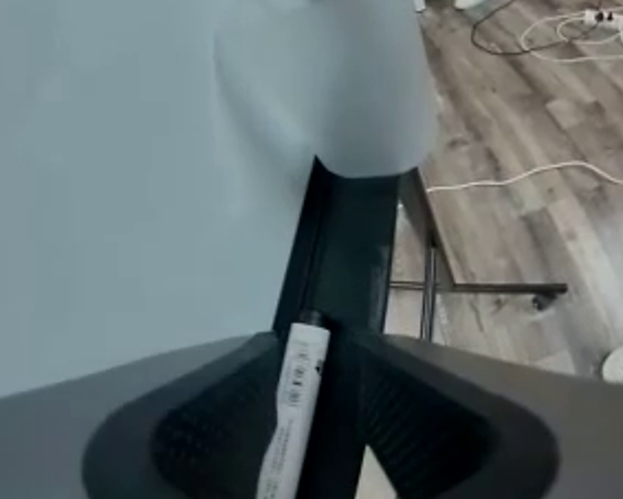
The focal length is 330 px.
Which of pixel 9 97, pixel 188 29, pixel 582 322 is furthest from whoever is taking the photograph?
pixel 582 322

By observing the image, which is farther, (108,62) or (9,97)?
(108,62)

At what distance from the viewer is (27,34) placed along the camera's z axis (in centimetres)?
5.6

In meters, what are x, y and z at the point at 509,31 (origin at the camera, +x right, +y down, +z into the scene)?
(0.941, -0.973, 1.186)

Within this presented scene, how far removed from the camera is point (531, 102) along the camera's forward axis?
1032 mm

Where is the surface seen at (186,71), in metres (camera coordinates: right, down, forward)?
(-0.046, -0.062, 0.103)

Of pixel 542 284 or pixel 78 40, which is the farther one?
pixel 542 284

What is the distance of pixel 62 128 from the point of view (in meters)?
0.071

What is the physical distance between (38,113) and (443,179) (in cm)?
117.9

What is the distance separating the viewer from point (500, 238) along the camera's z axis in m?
0.940

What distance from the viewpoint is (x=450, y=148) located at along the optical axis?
3.702ft

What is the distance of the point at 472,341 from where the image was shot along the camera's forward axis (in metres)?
0.881

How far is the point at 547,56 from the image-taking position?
1057mm

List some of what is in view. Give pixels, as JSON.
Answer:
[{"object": "white marker", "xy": [289, 427]}, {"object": "tray", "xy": [344, 251]}]

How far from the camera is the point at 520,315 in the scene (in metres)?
0.846

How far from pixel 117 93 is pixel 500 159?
3.953 ft

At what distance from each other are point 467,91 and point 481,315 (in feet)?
2.940

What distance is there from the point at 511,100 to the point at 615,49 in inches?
21.77
